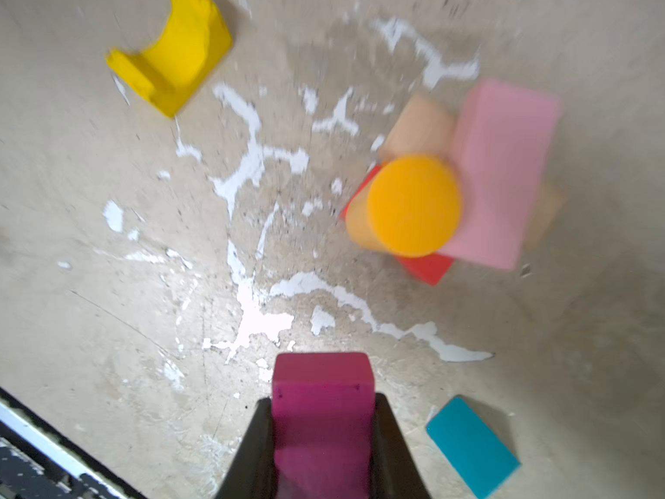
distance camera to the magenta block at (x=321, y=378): 3.2 in
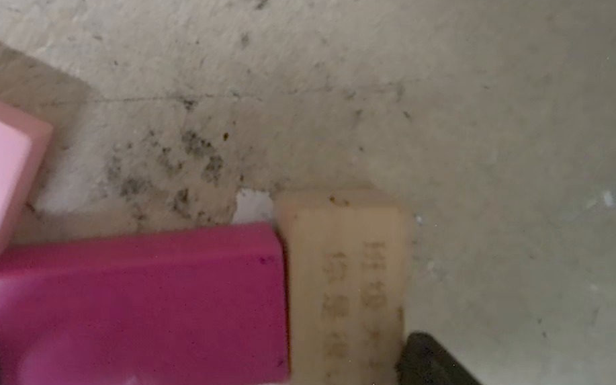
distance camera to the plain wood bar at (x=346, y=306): 4.2 in
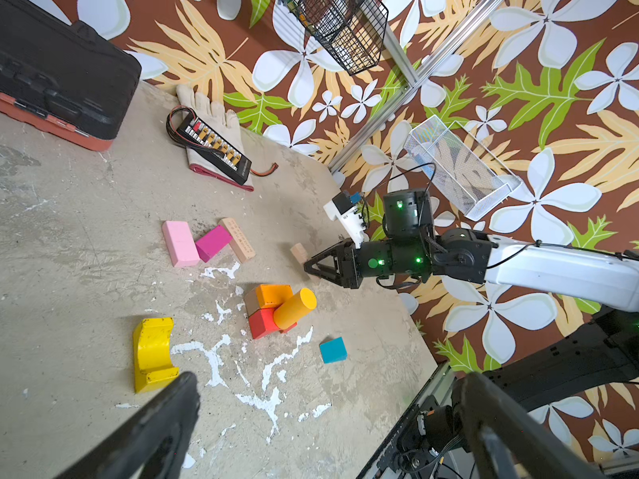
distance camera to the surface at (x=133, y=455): 2.5 in
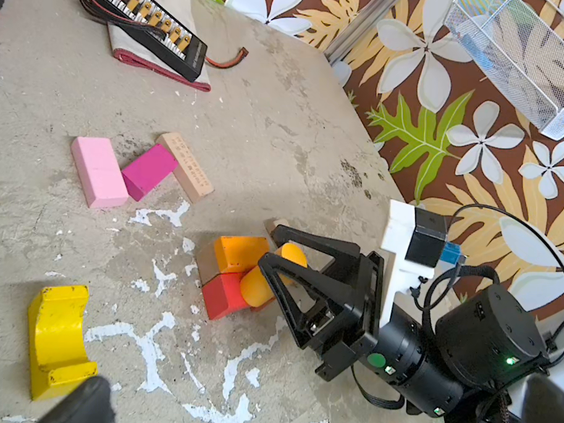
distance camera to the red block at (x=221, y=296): 14.9 in
